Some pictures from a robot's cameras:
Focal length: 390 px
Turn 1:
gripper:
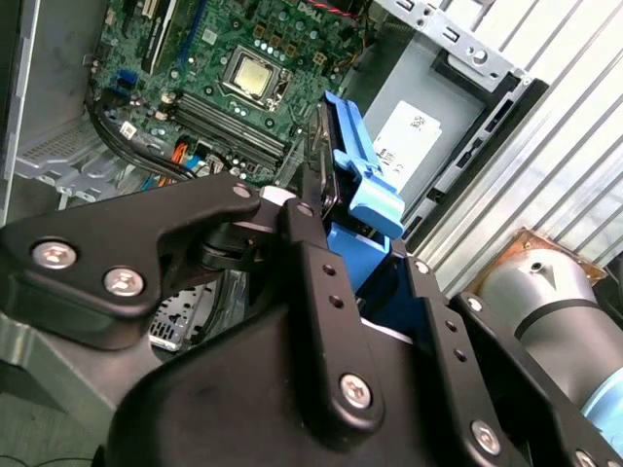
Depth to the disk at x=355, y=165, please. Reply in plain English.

That's 15 centimeters.

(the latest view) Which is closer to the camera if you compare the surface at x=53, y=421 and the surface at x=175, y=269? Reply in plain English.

The surface at x=175, y=269 is closest.

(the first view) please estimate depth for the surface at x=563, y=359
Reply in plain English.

Looks like 43 centimeters.

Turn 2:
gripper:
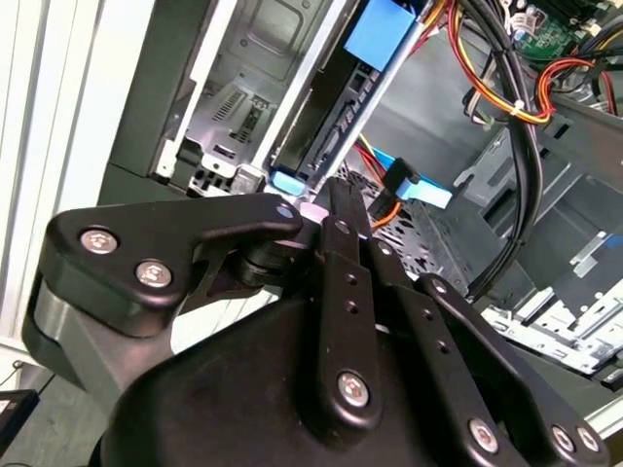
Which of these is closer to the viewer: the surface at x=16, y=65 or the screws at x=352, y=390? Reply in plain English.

That's the screws at x=352, y=390.

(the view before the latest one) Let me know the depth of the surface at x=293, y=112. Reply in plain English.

Its depth is about 43 centimeters.

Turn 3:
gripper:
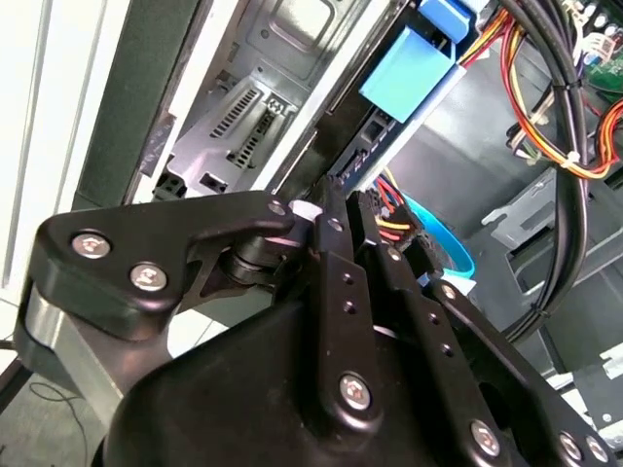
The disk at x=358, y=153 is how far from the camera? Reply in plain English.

The depth is 15 centimeters.

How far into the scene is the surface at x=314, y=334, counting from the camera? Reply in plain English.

That's 8 centimeters.

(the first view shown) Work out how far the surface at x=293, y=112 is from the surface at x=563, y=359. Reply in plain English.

Straight line: 41 centimeters.

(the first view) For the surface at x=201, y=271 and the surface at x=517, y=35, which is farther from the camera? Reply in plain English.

Farther: the surface at x=517, y=35

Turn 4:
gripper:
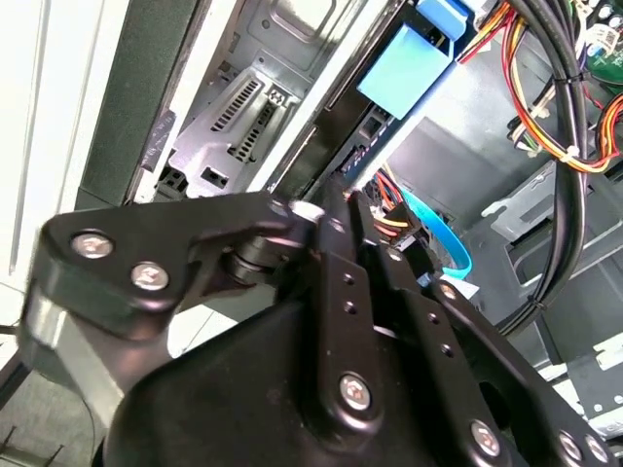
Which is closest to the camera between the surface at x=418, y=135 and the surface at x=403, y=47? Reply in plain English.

The surface at x=403, y=47 is closer to the camera.

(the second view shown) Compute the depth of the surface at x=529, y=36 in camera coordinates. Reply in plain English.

Roughly 29 centimeters from the viewpoint.

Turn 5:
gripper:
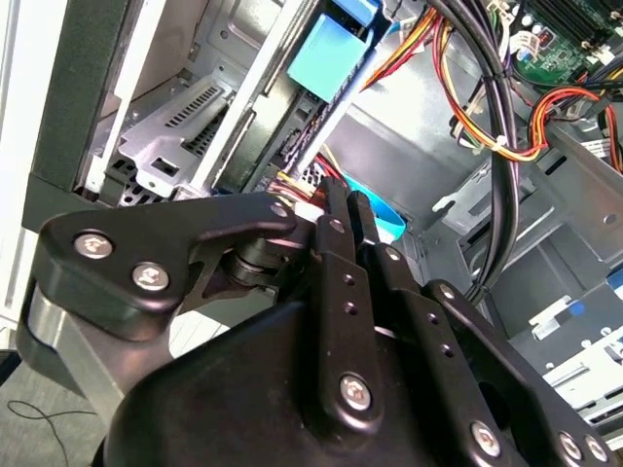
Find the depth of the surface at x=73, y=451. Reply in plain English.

The depth is 249 centimeters.

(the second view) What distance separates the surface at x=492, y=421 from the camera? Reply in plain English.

Approximately 7 centimeters.

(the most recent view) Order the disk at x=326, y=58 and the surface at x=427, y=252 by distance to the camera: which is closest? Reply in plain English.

The nearer one is the disk at x=326, y=58.

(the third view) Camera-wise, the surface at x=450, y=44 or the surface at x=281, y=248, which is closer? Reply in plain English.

Pretty sure it's the surface at x=281, y=248.

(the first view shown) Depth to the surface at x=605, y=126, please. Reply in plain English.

46 centimeters from the camera.

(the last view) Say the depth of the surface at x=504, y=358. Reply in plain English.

Roughly 10 centimeters.

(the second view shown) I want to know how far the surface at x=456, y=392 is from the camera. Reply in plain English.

The camera is 7 centimeters from the surface at x=456, y=392.

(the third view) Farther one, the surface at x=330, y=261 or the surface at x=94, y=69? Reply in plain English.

The surface at x=94, y=69 is further.

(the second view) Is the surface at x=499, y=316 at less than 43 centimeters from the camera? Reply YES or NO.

YES.

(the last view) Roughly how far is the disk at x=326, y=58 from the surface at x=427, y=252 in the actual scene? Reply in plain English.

It's about 23 centimeters.

